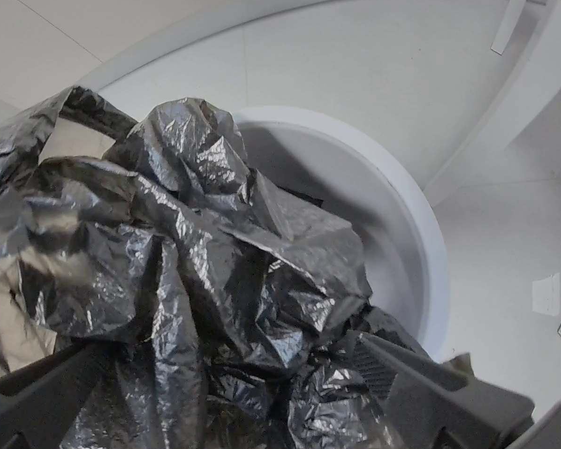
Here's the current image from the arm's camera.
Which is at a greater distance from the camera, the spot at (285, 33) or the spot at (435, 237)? The spot at (285, 33).
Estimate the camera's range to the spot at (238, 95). 0.441m.
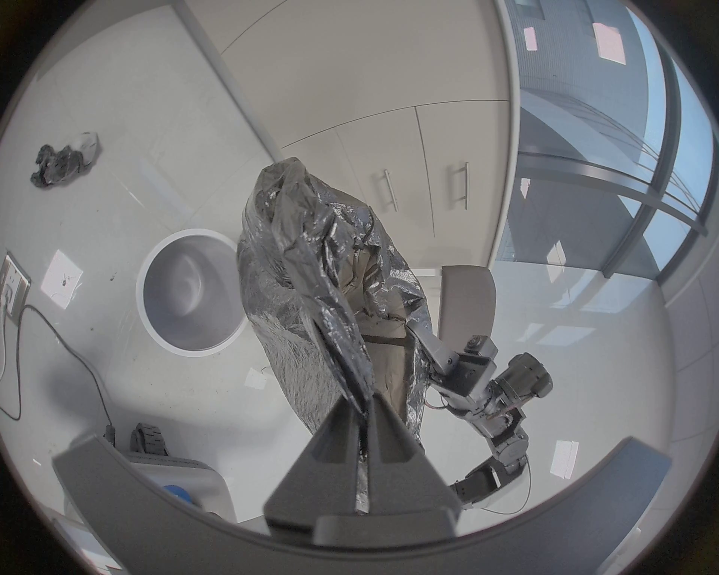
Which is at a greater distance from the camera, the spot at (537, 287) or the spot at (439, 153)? The spot at (537, 287).
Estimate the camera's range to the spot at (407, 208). 0.611m.
